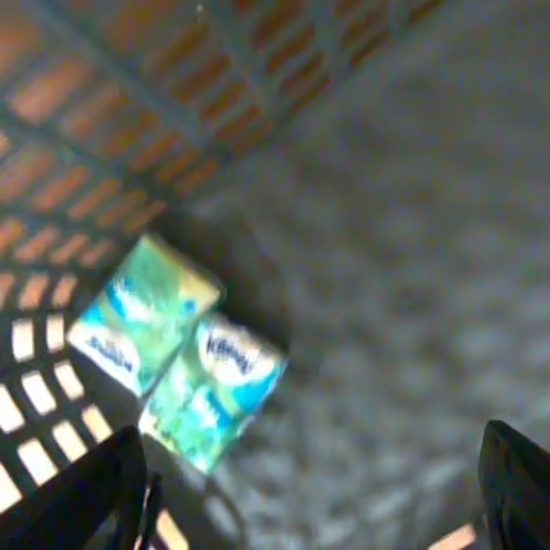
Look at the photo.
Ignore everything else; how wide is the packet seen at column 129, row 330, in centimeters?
5.0 cm
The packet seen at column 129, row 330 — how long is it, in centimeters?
7.4 cm
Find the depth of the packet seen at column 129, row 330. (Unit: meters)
0.261 m
